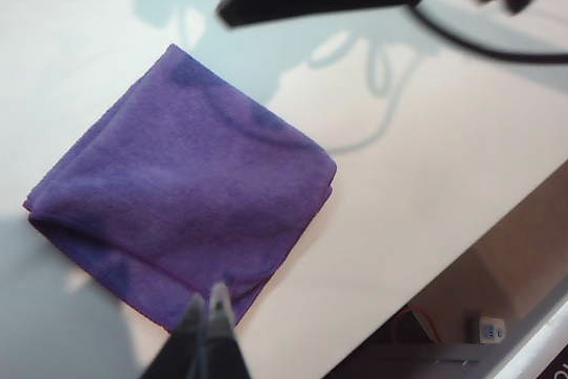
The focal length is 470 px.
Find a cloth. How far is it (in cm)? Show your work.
Pixel: (191, 191)
Endpoints: (110, 289), (251, 100)
Apparent size = sqrt((251 - 110)**2 + (289 - 100)**2) = 236 px
True size ~ 15.3 cm
Distance from the camera = focal length * true size / apparent size = 470 * 15.3 / 236 = 30.5 cm
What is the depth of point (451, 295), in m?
1.197
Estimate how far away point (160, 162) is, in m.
0.305
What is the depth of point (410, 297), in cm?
34.1
